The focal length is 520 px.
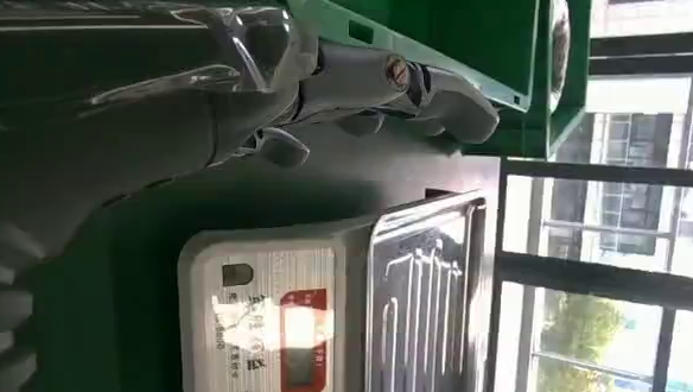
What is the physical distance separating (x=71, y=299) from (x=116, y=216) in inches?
1.79

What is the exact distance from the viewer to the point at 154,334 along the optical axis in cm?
28.6

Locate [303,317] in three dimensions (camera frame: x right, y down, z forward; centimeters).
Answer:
(-2.5, 7.1, 29.8)

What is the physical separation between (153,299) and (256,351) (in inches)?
2.51

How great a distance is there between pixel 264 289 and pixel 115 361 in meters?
0.09

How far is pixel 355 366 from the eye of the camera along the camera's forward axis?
1.038ft

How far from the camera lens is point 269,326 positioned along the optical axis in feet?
0.95

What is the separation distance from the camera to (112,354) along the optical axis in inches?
10.44

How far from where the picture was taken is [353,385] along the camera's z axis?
0.32 metres

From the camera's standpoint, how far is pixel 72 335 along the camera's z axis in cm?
24.8

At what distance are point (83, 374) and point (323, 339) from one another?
0.13 meters

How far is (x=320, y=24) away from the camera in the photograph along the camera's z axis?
20.4 centimetres

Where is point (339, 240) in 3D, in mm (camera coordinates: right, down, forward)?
(-4, 26, 304)

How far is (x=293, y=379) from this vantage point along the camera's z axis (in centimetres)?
30.0

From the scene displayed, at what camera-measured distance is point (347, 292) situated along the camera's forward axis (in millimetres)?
308

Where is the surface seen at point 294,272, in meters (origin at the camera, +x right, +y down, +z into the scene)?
(-0.029, 0.044, 0.292)

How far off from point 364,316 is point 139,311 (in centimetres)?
12.9
